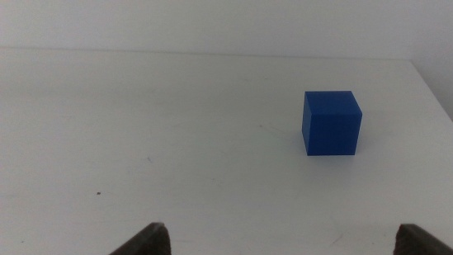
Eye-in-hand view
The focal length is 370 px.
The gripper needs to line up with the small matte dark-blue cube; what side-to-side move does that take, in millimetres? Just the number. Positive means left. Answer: -62
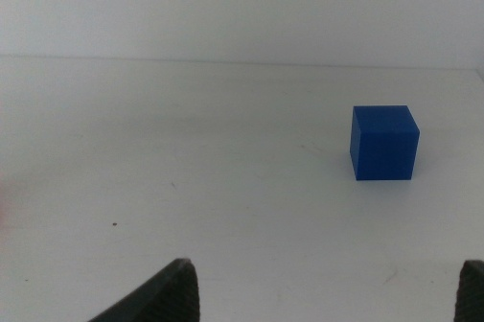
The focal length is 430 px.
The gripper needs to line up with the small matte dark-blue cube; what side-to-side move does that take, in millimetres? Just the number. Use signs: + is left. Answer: -61
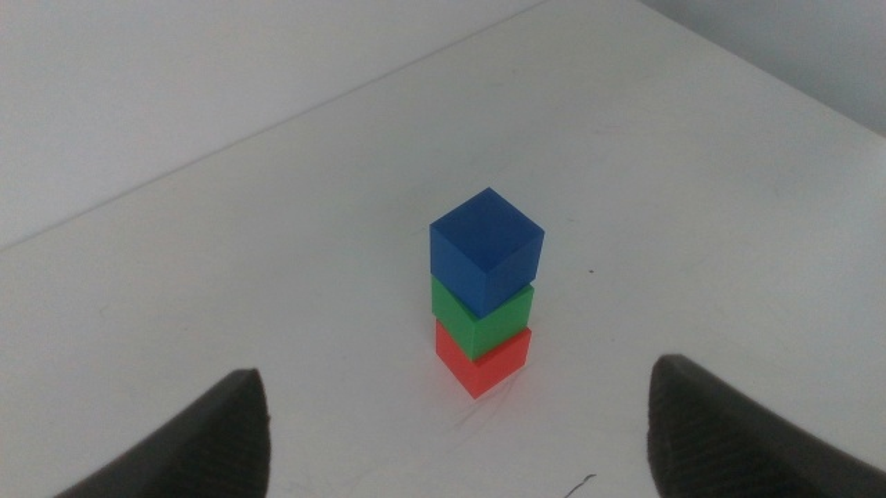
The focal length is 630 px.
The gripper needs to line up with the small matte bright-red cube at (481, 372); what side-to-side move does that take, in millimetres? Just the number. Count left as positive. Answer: -23
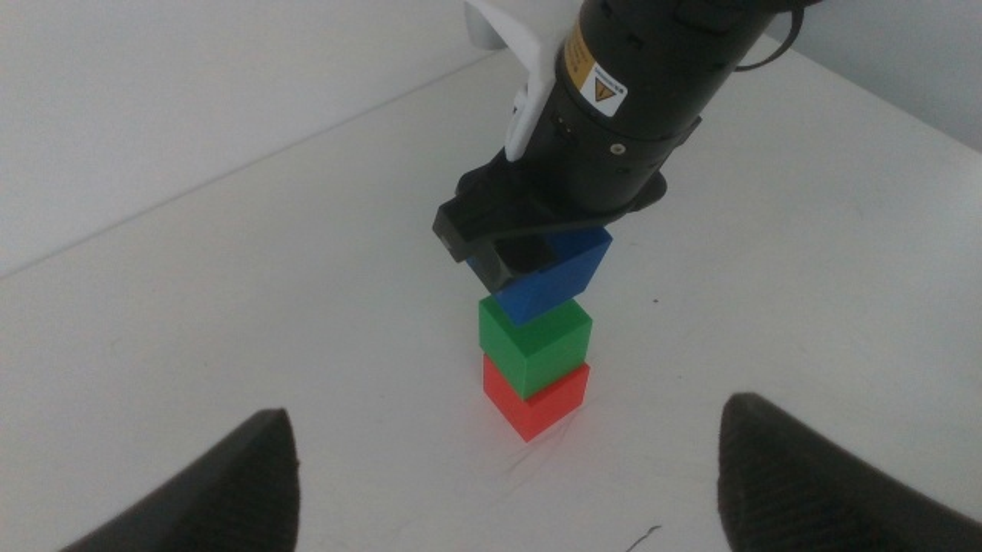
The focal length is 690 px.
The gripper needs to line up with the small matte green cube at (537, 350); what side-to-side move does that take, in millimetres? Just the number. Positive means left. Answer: -23
